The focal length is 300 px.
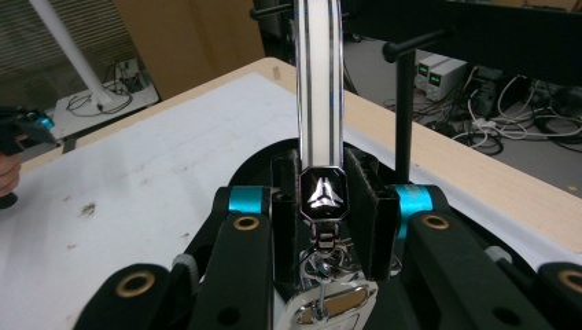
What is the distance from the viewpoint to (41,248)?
340 millimetres

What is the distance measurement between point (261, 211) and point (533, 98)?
1765 millimetres

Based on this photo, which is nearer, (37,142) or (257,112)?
(37,142)

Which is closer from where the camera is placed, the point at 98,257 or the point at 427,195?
the point at 427,195

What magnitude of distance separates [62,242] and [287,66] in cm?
50.2

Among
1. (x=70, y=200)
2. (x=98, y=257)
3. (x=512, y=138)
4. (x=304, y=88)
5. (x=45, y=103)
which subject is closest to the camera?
(x=304, y=88)

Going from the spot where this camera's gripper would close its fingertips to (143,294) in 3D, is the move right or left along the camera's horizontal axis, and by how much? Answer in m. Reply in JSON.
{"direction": "left", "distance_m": 0.034}

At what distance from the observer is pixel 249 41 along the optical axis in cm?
202.5

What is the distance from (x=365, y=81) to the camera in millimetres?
2000

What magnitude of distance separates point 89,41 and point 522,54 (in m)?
3.063

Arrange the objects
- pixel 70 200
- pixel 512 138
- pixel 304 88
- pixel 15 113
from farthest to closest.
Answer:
pixel 512 138
pixel 70 200
pixel 15 113
pixel 304 88

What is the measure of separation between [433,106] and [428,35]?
166.0 centimetres

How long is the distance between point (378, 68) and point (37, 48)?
258.6cm

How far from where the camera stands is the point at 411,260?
7.1 centimetres

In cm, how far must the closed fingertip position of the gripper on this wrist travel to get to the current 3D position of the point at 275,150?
25.0

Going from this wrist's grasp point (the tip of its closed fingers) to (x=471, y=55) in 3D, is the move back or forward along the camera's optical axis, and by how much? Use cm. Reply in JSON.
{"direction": "forward", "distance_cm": 2.5}

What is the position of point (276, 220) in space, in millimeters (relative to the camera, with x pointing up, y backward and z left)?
(-15, -79, 4)

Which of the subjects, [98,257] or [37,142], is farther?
[37,142]

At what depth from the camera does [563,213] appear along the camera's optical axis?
27.7 cm

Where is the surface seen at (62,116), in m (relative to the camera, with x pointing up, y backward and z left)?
(0.340, -2.081, 1.605)

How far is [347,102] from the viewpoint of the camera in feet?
1.615

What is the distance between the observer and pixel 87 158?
0.470 metres

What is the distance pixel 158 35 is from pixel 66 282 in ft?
6.072

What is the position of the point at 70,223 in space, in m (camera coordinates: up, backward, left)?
(-0.072, -0.363, 0.270)

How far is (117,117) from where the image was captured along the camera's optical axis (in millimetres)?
1954

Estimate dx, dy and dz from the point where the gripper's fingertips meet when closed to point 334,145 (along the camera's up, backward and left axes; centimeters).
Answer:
(1.3, 1.1, -0.6)

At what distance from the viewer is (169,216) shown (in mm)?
342
